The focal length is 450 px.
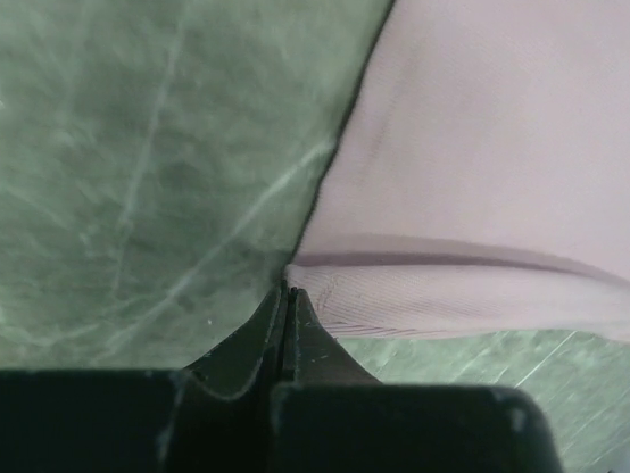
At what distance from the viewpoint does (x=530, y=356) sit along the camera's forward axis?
0.334 metres

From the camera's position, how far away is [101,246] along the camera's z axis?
0.463 feet

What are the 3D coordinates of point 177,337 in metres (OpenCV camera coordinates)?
(-0.054, 0.039, 0.173)

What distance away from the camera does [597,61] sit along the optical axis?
0.210 m

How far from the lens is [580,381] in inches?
16.33

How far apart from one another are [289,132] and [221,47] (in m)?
0.036

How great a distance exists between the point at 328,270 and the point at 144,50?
4.26 inches

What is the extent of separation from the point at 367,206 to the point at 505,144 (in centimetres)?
7.6

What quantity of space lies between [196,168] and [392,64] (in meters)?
0.079

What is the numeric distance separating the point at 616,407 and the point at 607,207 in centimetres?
36.5

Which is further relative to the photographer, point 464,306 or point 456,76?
point 464,306

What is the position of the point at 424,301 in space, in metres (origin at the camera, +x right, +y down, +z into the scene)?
(0.056, 0.033, 0.227)

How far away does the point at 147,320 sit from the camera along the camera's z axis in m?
0.163

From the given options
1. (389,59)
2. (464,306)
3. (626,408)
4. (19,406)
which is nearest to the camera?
(19,406)

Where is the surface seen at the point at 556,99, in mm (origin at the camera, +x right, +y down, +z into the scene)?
(113, -64, 210)

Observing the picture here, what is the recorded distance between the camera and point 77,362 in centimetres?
15.8

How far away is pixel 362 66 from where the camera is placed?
0.154m

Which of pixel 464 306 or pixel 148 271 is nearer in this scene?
pixel 148 271

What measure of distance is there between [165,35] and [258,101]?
0.110 ft

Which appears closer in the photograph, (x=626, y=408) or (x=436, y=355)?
(x=436, y=355)

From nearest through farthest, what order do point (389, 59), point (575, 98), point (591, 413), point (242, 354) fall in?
point (242, 354) < point (389, 59) < point (575, 98) < point (591, 413)

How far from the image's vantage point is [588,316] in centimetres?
33.8

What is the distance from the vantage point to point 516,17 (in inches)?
6.90
